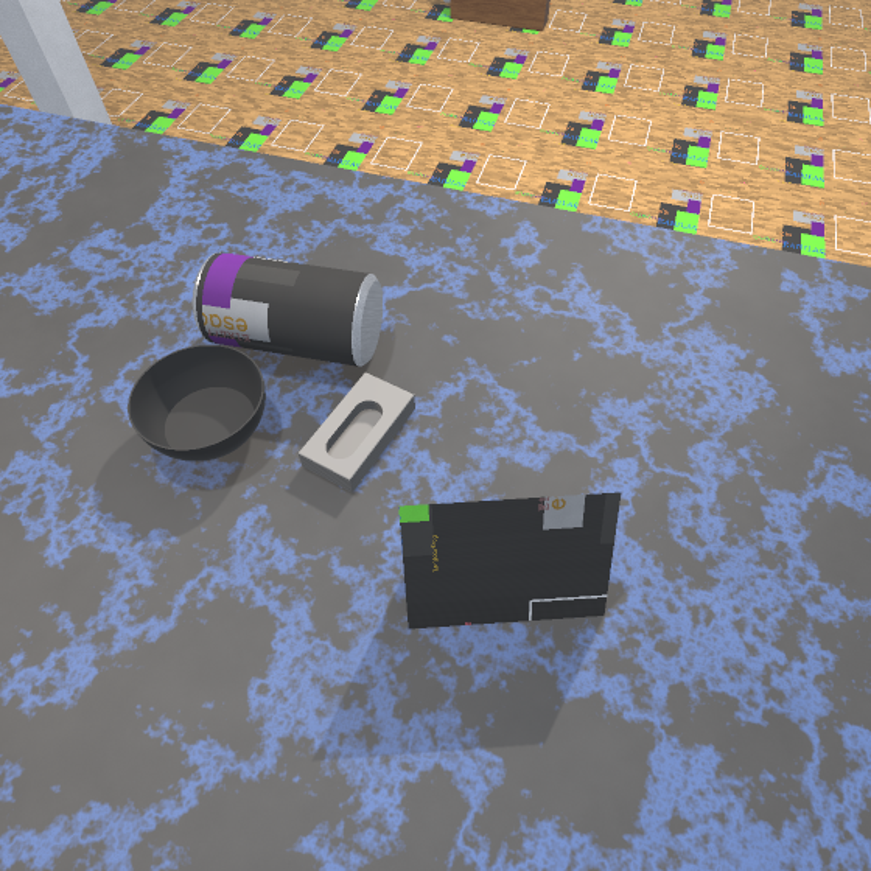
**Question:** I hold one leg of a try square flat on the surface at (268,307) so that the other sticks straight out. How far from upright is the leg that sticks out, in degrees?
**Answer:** 44 degrees

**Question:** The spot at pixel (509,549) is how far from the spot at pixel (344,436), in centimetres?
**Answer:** 15.2cm

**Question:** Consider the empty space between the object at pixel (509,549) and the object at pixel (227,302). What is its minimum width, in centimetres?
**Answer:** 14.9cm

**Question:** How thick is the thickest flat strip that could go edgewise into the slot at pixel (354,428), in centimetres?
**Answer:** 2.0cm

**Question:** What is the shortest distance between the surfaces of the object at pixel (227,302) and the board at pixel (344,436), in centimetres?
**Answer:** 0.7cm

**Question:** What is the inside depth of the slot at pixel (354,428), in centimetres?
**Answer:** 1.0cm

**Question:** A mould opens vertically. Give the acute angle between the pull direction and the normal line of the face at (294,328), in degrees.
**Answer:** 66 degrees

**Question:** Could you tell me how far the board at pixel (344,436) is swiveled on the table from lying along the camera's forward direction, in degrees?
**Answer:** 31 degrees

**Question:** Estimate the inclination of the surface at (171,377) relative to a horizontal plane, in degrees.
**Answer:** 69 degrees

